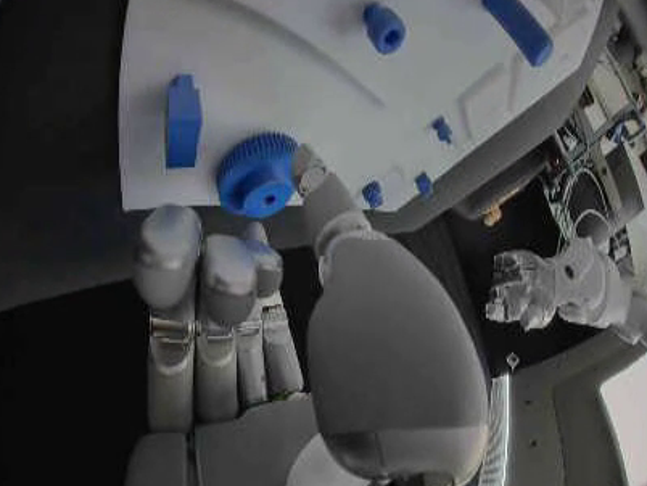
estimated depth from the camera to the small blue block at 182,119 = 6 cm
